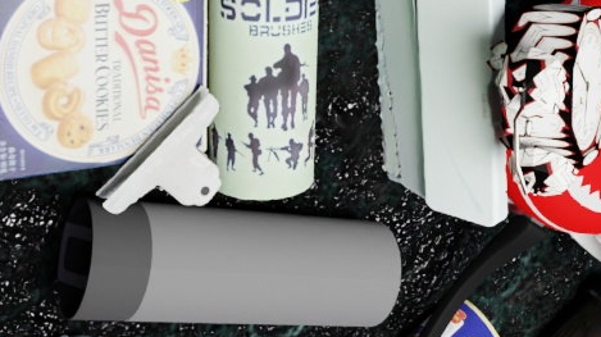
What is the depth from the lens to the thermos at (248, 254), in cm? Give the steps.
Edge pixels: (58, 259), (400, 269)
Physical span parallel to the image plane ≈ 24.9 cm
Span in the image = √((400 - 58)² + (269 - 259)²) = 342 px
Focal length ≈ 1180 px
Depth = focal length × physical span / span in the image = 1180 × 24.9 / 342 = 85.9 cm
